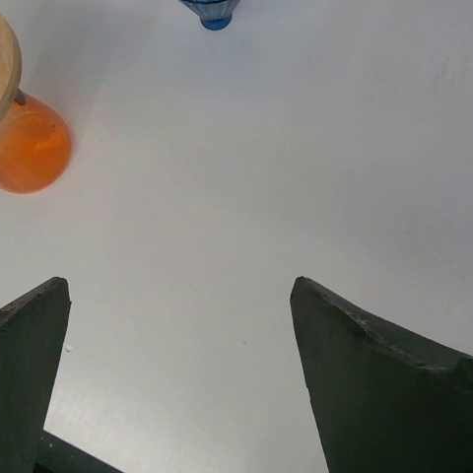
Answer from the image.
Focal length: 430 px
Q1. Which way is the blue ribbed cone, left or right of the gripper jaws?
A1. right

Q2. Compute the depth of the blue ribbed cone in camera coordinates. (Unit: centimetres) Digits only.
A2. 40.6

